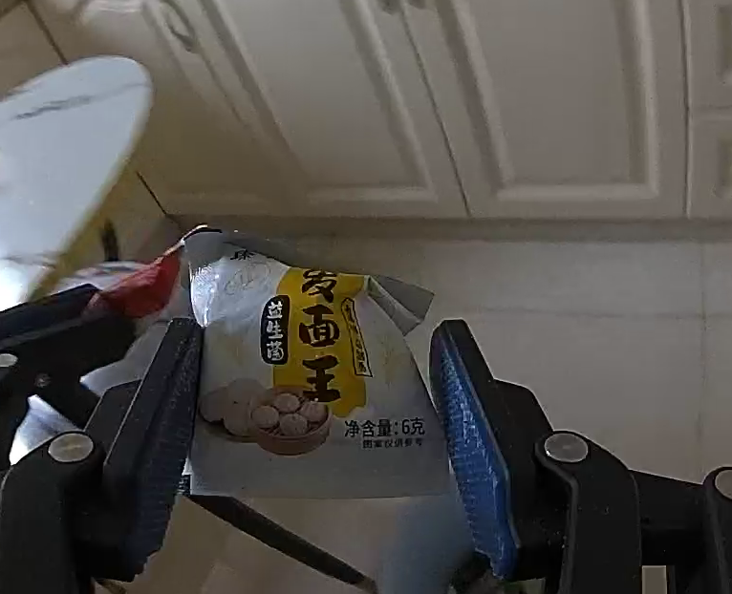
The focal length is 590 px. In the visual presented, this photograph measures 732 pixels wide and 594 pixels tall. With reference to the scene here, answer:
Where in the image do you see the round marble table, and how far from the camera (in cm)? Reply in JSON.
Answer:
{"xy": [31, 165], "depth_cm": 41.5}

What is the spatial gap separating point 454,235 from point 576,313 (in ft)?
1.021

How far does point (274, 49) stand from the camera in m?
0.904

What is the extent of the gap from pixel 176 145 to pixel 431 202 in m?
0.566

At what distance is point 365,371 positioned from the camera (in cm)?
11.2

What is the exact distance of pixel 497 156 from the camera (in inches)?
37.11

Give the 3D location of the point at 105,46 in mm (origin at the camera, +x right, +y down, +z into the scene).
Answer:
(-519, -488, 1016)

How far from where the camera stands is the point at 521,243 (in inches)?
43.74

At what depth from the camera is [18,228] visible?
1.134 ft

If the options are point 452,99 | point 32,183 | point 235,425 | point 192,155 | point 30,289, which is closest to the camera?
point 235,425

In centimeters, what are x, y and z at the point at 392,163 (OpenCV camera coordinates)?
(4.8, -23.7, 103.5)

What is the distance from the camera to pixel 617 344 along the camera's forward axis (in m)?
0.904

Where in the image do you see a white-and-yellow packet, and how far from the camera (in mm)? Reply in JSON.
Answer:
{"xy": [308, 385], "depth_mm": 107}

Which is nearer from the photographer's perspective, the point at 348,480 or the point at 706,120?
the point at 348,480

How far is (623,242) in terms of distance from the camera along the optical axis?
3.349 ft

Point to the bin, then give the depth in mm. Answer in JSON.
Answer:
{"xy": [414, 584], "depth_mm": 619}

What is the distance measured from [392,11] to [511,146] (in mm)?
293

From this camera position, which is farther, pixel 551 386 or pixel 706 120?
pixel 551 386

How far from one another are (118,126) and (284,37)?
22.24 inches

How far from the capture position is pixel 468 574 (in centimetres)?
70.1
